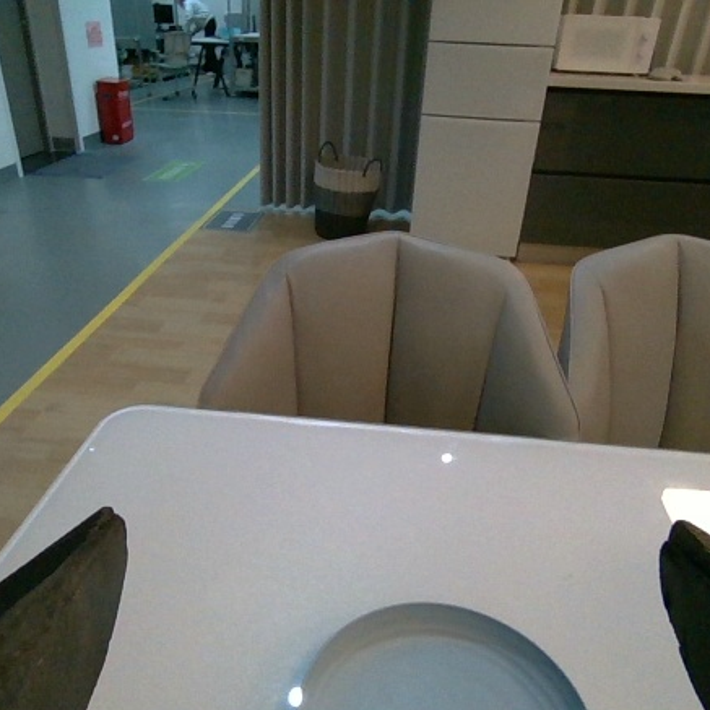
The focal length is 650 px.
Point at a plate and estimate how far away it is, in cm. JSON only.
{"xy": [450, 697], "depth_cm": 46.0}
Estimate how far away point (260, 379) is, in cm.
84.8
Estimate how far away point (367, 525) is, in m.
0.639
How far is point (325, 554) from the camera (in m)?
0.598
